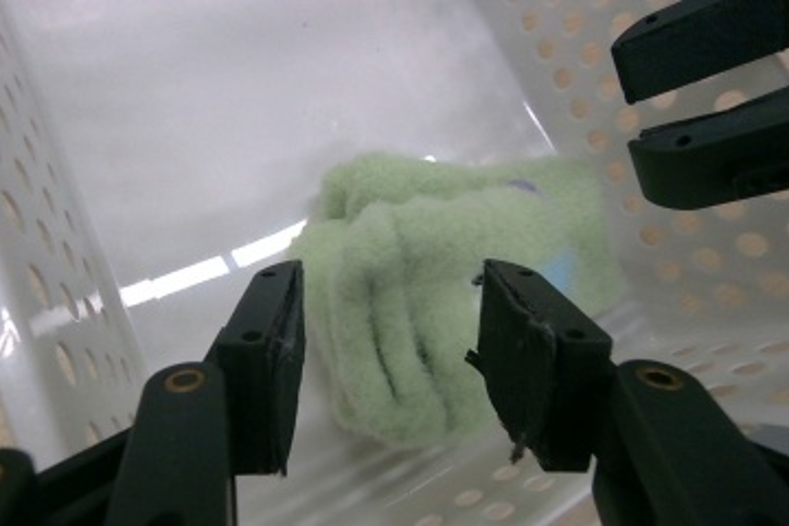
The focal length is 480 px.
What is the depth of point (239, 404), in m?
0.069
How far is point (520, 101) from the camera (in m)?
0.219
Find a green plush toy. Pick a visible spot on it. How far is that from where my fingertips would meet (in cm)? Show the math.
Where the fingertips would meet: at (400, 290), depth ≈ 11.2 cm
Green plush toy: at (417, 218), depth ≈ 12.1 cm
Ahead = object depth − fingertip depth = 12.1 − 11.2 = 0.9 cm
Right of the fingertips ≈ 0.5 cm
Down from the fingertips ≈ -1.8 cm
Straight-line distance = √(ahead² + right² + down²) = √(0.9² + 0.5² + (-1.8)²) = 2.1 cm
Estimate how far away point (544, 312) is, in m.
0.074
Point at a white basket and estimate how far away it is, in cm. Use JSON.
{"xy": [136, 126], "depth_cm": 16.8}
